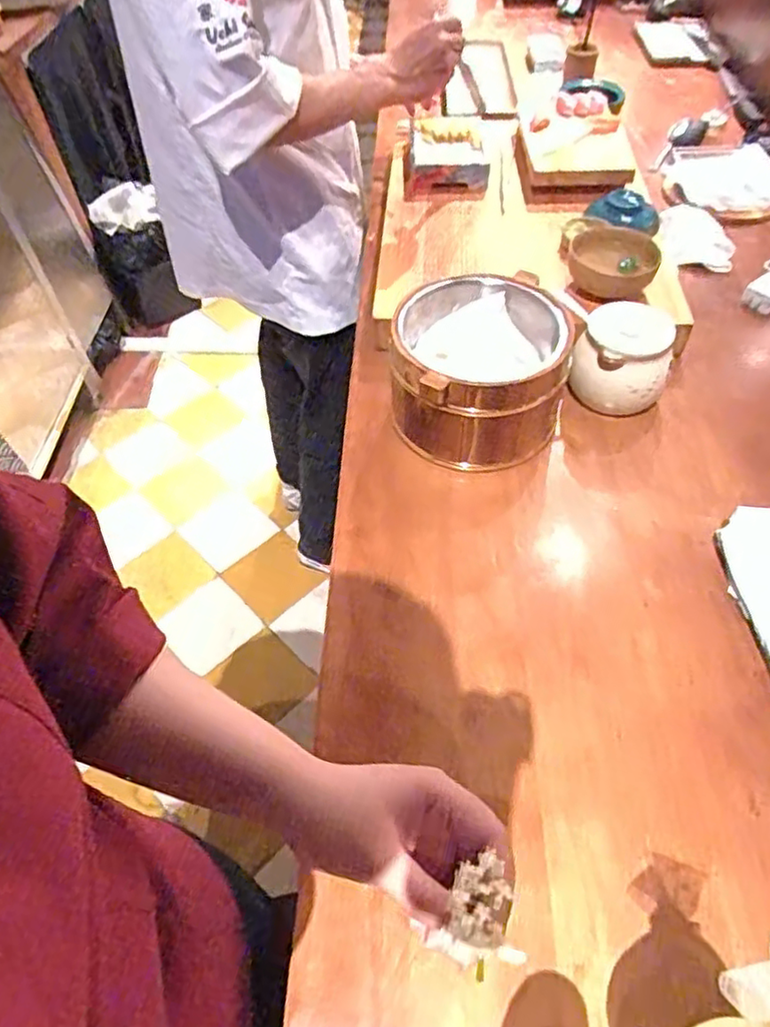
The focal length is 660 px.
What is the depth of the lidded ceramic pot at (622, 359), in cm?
77.4
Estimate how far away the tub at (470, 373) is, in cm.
74.2
